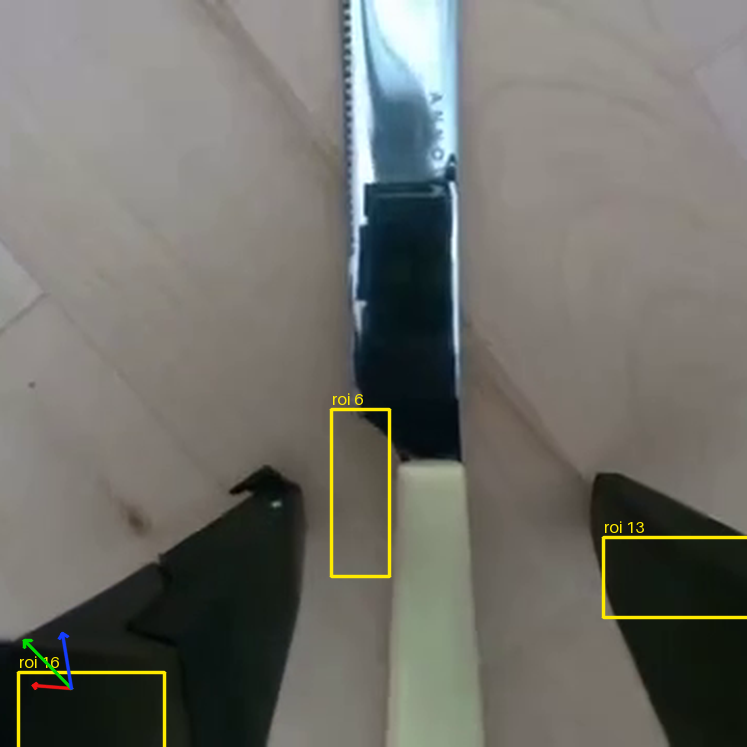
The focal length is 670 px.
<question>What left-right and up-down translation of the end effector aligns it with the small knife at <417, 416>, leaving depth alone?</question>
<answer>left by 0.5 centimeters / up by 1.6 centimeters</answer>
